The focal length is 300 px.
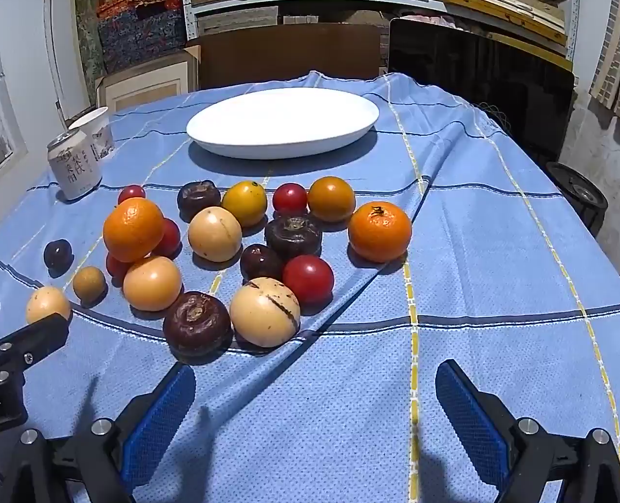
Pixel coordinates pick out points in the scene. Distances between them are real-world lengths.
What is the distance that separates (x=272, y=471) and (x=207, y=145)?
315 mm

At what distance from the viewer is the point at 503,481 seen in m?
0.045

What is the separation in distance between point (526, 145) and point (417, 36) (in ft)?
6.495

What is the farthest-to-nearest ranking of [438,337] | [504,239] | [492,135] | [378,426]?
1. [492,135]
2. [504,239]
3. [438,337]
4. [378,426]

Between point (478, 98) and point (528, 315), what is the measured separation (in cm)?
286.2

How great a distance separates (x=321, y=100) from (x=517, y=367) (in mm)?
457

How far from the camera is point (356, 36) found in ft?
3.530

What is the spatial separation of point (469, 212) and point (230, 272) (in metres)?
0.220

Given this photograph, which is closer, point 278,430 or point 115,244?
point 278,430

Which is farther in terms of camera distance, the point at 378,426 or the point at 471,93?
the point at 471,93

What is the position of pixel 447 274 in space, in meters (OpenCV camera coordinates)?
(0.101, 0.015, 0.202)

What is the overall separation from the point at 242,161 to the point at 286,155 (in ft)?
0.211

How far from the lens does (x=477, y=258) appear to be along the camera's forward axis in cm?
21.3

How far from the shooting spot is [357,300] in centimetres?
19.2

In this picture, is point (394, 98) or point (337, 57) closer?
point (394, 98)

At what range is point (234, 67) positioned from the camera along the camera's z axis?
47.04 inches

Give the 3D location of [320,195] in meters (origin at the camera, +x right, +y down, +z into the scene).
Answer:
(0.008, -0.044, 0.232)

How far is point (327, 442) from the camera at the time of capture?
0.126 metres

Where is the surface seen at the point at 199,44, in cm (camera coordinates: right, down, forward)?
(-52.8, -100.6, 111.7)

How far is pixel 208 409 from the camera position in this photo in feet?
0.451

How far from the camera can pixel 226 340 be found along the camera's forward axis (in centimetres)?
17.4

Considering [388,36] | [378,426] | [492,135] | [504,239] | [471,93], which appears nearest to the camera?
[378,426]

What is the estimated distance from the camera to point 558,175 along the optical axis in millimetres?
992
